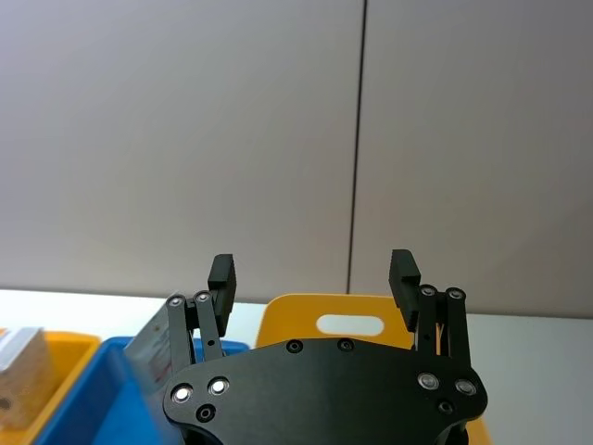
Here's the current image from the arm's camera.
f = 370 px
The depth of the spot at pixel <342, 246> is fifty-three centimetres.
The segment joining the spot at pixel <46, 196> and the spot at pixel <159, 324> has a length of thirty-six centimetres.
The depth at the spot at pixel <278, 194> is fifty centimetres.
The camera is separated from the spot at pixel <200, 246> by fifty-five centimetres.
In this photo, of the spot at pixel <44, 108> and the spot at pixel <159, 324>, the one closer to the camera is the spot at pixel <159, 324>.
The spot at pixel <46, 196> is at a depth of fifty-three centimetres.
The photo places the spot at pixel <383, 59> at a depth of forty-one centimetres.
